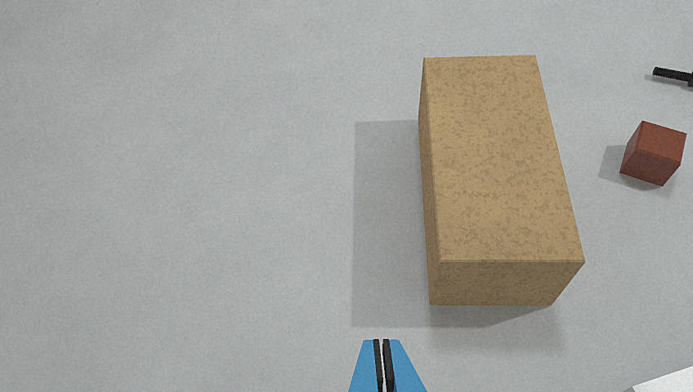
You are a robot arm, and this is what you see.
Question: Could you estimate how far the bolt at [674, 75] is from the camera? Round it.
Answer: Around 34 centimeters

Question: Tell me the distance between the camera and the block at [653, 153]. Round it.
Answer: Around 29 centimeters

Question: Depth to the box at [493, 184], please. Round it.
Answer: Around 25 centimeters

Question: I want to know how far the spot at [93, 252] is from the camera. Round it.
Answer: Around 30 centimeters

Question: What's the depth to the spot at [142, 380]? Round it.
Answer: Around 26 centimeters

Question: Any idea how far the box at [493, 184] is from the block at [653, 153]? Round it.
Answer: Around 11 centimeters

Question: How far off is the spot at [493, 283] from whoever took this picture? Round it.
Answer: Around 25 centimeters

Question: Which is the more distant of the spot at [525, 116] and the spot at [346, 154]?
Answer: The spot at [346, 154]

